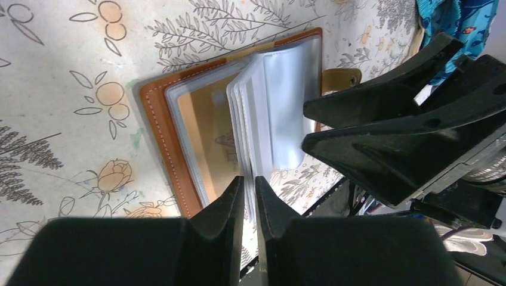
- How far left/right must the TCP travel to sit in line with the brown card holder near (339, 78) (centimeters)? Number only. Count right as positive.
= +8.0
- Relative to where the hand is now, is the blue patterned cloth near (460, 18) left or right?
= right
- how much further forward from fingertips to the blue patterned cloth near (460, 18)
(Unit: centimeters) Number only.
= 31.2
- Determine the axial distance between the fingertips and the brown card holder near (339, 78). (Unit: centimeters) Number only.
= 11.6
